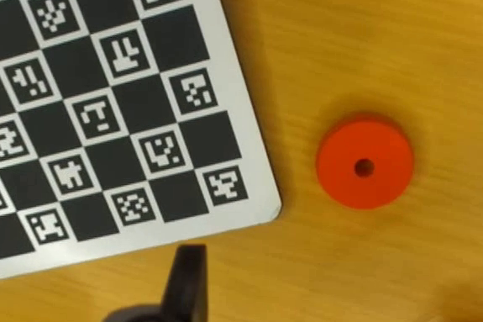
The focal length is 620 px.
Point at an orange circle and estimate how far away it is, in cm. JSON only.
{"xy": [365, 152], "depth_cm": 23.4}
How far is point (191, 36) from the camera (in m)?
0.222
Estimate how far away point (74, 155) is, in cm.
24.7
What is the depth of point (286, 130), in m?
0.244
